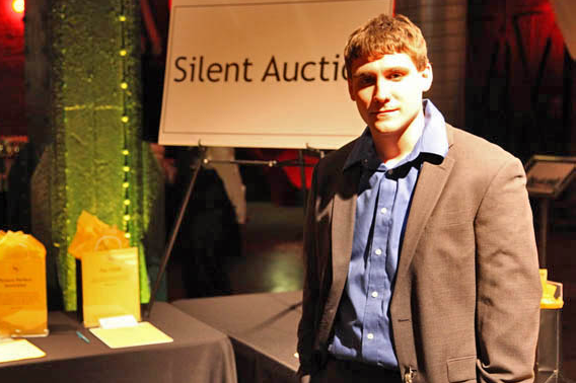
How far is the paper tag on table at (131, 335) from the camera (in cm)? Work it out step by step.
Edge pixels: (89, 329), (173, 341)
True size ≈ 27.8 cm
Size in the image = √((173 − 89)² + (341 − 329)²) = 85 px
Focal length ≈ 800 px
Depth = focal length × true size ÷ size in the image = 800 × 27.8 ÷ 85 = 261.6 cm
